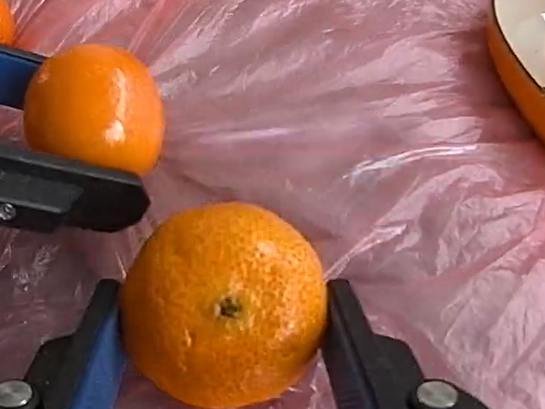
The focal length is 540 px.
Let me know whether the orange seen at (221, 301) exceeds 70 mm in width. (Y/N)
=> N
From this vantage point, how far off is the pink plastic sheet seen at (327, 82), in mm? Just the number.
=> 187
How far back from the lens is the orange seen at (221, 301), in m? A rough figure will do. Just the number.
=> 0.10
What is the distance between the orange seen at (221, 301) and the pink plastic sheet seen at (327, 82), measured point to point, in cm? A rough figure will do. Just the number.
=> 11
